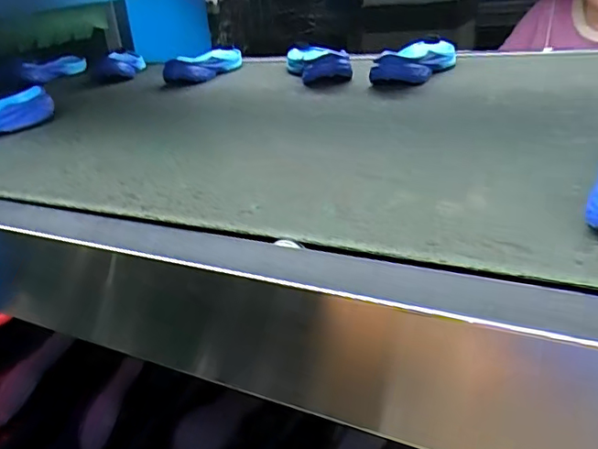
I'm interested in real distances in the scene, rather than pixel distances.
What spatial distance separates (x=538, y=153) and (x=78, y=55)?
1076 mm

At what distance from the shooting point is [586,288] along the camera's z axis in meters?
0.301

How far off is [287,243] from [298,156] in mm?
180

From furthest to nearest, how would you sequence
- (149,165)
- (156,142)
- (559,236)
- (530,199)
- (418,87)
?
(418,87), (156,142), (149,165), (530,199), (559,236)

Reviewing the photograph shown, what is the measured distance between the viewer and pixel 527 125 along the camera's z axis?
555 millimetres

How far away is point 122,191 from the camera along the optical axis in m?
0.490

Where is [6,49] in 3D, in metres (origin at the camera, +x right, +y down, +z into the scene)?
(-0.582, -0.348, 1.070)

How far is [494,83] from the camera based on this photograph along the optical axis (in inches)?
28.69

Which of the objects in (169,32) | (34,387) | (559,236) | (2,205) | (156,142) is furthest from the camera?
(169,32)

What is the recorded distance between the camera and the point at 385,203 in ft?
1.369

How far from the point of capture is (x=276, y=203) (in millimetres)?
437

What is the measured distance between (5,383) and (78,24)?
771 mm

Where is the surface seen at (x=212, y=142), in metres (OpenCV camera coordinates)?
(-0.095, -0.091, 0.608)

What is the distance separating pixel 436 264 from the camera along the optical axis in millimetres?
336

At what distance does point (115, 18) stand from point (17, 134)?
24.83 inches

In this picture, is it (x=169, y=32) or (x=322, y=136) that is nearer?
(x=322, y=136)

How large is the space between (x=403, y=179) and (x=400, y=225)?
0.286 feet

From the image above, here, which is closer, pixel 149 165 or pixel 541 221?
pixel 541 221

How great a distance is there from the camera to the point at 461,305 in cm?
30.6

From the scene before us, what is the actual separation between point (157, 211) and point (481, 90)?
45.6 centimetres

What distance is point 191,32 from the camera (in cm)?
143.7

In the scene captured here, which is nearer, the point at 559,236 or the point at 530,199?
the point at 559,236

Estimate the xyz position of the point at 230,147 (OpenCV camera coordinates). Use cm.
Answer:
(-7.4, -8.3, 58.9)
